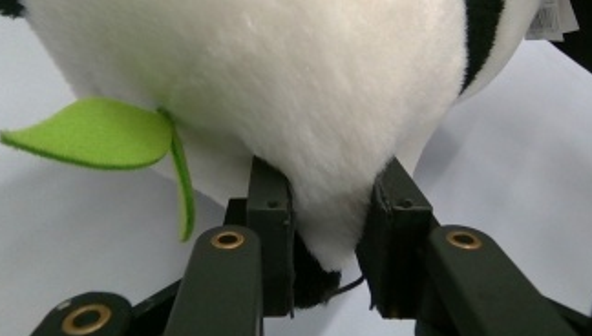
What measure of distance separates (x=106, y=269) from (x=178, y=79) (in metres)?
0.09

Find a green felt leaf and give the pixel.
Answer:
(92, 132)

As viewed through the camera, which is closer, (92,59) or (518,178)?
(92,59)

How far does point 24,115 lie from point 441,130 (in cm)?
24.0

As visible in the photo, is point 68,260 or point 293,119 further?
point 68,260

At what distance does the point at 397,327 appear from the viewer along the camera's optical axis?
7.01 inches

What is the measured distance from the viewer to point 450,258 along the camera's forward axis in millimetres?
66

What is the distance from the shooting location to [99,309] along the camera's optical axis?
0.06m

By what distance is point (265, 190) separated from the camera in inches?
3.22

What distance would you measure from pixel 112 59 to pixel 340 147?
0.06 metres

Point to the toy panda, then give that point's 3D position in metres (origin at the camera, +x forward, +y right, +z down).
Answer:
(265, 48), at (0.080, -0.006, -0.024)

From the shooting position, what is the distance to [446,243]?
0.07m

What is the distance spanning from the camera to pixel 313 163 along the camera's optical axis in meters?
0.09

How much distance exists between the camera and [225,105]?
8.8 centimetres

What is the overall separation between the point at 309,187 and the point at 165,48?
1.73 inches

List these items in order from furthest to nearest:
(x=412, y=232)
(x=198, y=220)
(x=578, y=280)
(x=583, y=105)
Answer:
(x=583, y=105), (x=578, y=280), (x=198, y=220), (x=412, y=232)

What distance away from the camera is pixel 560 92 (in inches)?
15.09

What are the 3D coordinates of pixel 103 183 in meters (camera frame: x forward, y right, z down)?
(0.159, -0.079, 0.006)

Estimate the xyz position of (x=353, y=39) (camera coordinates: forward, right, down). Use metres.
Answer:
(0.081, 0.012, -0.026)
